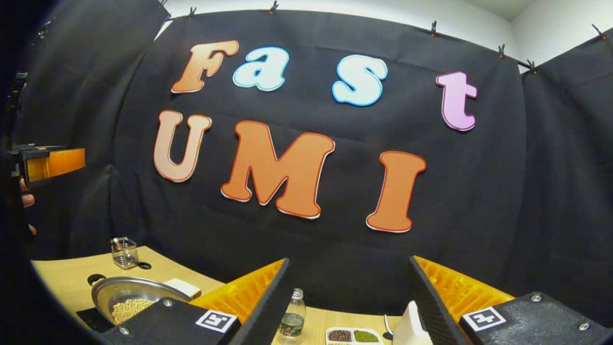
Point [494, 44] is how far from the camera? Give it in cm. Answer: Roughly 124.6 centimeters
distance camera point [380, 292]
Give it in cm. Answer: Roughly 67.1 centimeters
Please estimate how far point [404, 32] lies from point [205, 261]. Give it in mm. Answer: Roughly 1203 millimeters
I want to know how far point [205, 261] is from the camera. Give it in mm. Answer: Roughly 772 millimeters
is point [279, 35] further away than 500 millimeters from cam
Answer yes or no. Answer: Yes
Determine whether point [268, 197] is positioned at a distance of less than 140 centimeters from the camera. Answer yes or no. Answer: Yes
